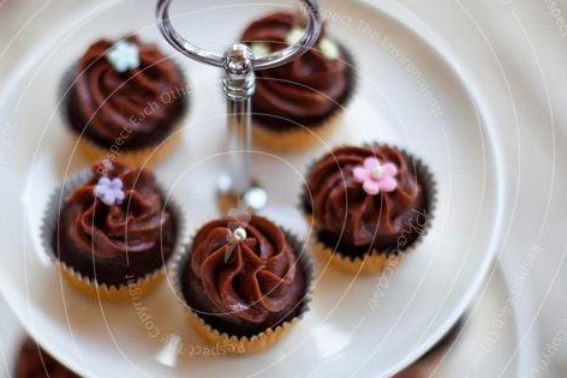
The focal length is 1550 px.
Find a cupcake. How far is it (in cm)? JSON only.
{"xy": [297, 84], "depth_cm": 60.1}
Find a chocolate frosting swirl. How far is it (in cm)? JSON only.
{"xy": [115, 227], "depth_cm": 56.9}
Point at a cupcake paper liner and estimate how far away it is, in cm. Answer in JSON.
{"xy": [87, 280], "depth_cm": 56.9}
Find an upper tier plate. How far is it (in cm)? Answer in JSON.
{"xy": [341, 305], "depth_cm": 56.8}
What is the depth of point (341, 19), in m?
0.595
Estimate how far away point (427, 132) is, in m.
0.586
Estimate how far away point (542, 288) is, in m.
0.632
